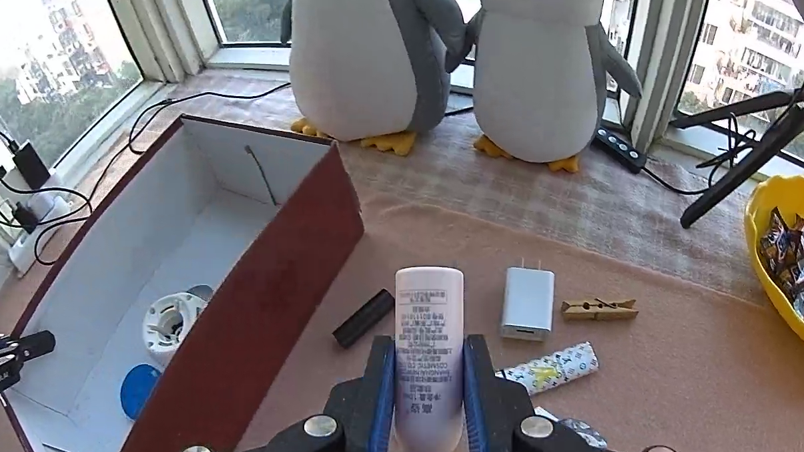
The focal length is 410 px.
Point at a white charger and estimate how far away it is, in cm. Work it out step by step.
Location: (526, 306)
Endpoints: (524, 339), (533, 269)
Size in pixels = sqrt((533 - 524)^2 + (339 - 269)^2) = 71 px
True size: about 5.1 cm
Distance from the camera = focal length * true size / size in pixels = 410 * 5.1 / 71 = 29.5 cm
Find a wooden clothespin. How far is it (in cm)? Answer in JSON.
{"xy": [600, 310], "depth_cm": 28.4}
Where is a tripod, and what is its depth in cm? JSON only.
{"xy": [753, 153], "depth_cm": 27.0}
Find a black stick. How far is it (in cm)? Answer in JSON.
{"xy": [361, 318], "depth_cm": 29.4}
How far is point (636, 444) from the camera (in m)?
0.231
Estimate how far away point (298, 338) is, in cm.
30.1
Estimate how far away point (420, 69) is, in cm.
36.7
